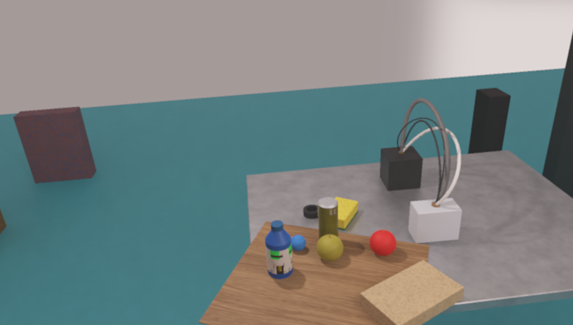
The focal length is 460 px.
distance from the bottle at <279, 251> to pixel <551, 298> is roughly 2.1 ft
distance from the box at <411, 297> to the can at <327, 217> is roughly 1.0 ft
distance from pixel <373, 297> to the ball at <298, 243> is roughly 0.9 ft
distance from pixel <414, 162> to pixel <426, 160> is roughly 0.8 ft
